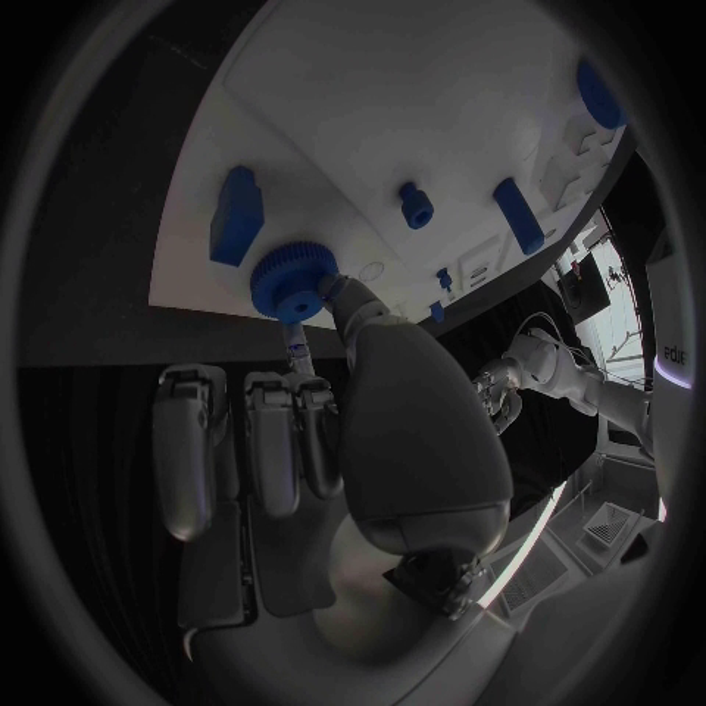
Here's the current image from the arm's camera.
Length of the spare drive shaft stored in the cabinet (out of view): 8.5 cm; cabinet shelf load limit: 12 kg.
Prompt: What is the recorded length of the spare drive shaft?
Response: 8.5 cm

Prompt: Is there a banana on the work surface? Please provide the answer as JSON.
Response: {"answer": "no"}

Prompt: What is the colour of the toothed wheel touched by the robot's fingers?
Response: The toothed wheel is blue.

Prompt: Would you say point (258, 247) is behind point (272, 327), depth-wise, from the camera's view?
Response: No.

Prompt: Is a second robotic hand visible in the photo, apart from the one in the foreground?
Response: Yes, it is.

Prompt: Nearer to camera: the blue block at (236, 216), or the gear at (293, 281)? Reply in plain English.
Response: The blue block is closer to the camera.

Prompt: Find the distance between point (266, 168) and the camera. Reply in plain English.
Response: It's roughly 6.1 cm from the lens.

